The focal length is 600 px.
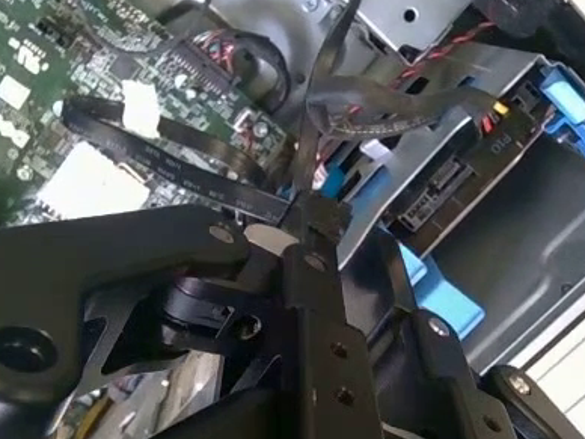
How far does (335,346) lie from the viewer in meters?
0.092

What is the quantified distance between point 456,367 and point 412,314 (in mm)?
18

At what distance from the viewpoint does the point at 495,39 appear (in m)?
0.228

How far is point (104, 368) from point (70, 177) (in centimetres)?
24.4

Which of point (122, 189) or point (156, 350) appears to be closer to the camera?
point (156, 350)

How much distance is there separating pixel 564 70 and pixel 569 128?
0.127 ft

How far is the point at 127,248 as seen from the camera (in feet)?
0.309

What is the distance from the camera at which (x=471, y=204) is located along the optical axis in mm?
203

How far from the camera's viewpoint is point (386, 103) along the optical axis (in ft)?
0.487

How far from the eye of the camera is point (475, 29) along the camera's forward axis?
23.4 centimetres

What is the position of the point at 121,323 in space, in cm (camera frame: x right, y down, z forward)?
(-2.7, 1.6, 9.3)

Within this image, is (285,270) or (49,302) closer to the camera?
(49,302)

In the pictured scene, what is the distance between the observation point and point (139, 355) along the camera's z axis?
3.96 inches

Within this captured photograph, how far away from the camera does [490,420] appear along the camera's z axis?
0.295 ft

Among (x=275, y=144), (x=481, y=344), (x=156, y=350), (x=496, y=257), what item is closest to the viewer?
(x=156, y=350)

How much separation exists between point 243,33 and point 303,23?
0.035m

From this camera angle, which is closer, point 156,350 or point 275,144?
point 156,350

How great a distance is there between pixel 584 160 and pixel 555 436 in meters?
0.183

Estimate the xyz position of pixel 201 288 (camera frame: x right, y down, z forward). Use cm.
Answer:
(-1.5, 1.2, 10.1)

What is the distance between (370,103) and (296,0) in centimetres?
18.3

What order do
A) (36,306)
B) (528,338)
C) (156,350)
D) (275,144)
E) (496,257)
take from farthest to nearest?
(275,144) > (496,257) > (528,338) > (156,350) > (36,306)

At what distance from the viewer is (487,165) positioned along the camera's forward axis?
19.2 cm

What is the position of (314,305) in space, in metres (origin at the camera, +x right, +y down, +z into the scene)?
(0.004, 0.015, 0.103)
